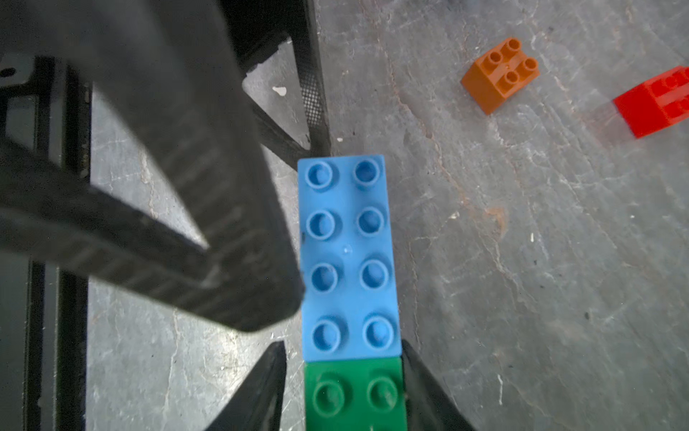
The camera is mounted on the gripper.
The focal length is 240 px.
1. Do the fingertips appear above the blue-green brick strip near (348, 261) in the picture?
No.
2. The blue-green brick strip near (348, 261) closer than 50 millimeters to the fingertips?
Yes.
